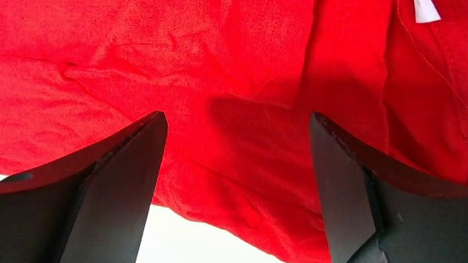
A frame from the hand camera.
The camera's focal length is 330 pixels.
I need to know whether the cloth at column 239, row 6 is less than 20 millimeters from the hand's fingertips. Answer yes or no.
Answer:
no
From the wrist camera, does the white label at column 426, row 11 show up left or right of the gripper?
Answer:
right
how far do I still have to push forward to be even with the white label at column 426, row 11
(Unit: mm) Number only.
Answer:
5
